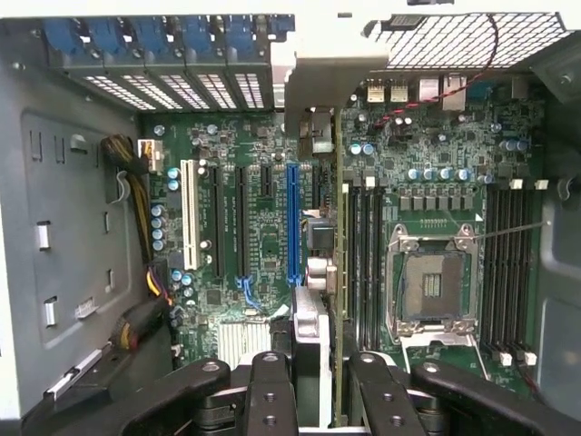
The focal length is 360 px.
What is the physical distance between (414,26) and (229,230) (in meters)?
0.195

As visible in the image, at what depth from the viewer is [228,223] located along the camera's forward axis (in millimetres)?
292

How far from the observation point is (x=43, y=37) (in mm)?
169

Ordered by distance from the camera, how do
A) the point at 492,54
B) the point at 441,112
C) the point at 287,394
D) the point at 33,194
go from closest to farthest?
the point at 287,394
the point at 33,194
the point at 492,54
the point at 441,112

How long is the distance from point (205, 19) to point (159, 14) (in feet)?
0.097

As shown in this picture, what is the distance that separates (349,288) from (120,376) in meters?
0.178

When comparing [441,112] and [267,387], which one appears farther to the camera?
[441,112]

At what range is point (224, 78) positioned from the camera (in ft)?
0.649

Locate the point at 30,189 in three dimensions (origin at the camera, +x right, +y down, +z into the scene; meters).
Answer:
(-0.119, -0.015, 0.163)

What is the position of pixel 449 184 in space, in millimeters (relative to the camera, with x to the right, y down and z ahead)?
(131, -31, 292)

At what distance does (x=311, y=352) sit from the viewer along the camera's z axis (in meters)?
0.116

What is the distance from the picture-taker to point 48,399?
0.556ft

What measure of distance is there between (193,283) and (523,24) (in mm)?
274

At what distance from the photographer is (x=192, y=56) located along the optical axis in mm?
175

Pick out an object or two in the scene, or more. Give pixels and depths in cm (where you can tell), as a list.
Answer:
- metal-framed processor socket (435,282): 29.9 cm
- gpu (312,77)

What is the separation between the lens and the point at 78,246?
0.661 ft

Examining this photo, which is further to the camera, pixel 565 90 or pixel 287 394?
pixel 565 90

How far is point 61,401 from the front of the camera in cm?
17.2
